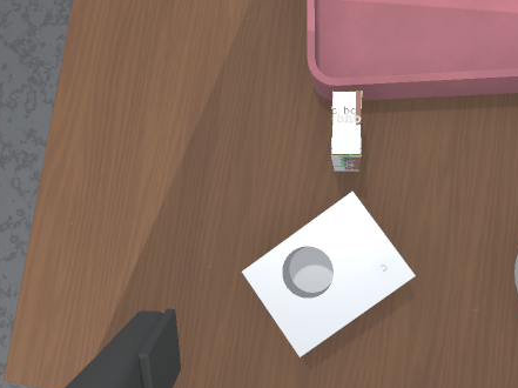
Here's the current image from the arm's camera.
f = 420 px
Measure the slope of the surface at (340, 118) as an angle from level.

About 0 degrees

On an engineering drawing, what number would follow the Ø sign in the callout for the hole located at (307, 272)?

About 4.1 cm

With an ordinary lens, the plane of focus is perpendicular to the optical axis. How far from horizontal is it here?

About 14 degrees

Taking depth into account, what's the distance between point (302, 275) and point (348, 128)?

About 13.7 cm

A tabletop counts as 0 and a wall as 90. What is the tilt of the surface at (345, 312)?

About 0 degrees

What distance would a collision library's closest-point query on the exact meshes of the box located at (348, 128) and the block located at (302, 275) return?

About 2.6 cm

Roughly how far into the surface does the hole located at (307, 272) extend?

About 4.1 cm

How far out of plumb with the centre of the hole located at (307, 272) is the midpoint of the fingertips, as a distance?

About 3.5 cm

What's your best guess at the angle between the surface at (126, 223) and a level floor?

About 0 degrees

